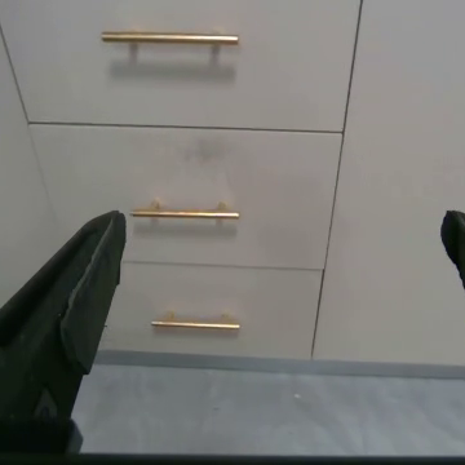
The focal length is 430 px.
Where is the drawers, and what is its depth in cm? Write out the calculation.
Pixel: (185, 168)
Edge pixels: (49, 193), (331, 201)
Apparent size = √((331 − 49)² + (201 − 193)²) = 282 px
True size ≈ 39.4 cm
Depth = focal length × true size / apparent size = 430 × 39.4 / 282 = 60.1 cm
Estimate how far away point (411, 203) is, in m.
0.586
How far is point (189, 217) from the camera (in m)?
0.592
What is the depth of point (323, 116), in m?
0.516
